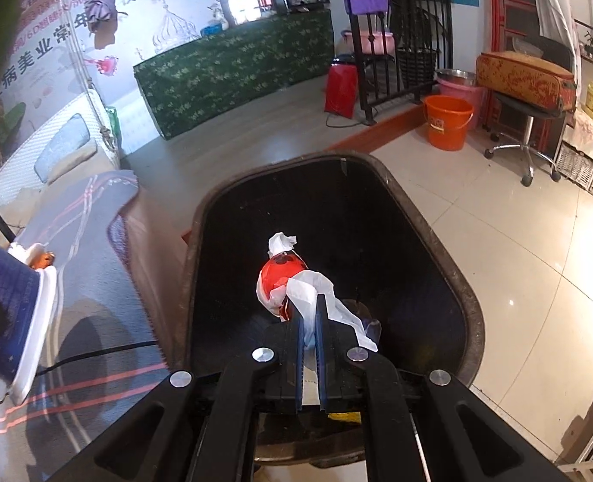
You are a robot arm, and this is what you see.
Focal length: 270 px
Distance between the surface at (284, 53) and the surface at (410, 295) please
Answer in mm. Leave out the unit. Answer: 2476
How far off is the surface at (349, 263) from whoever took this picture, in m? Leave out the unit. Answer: 0.40
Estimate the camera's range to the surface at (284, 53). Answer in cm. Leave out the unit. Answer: 197
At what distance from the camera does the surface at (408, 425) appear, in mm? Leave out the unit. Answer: 47
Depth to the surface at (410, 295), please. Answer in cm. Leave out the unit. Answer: 23
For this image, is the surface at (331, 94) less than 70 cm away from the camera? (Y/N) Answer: N
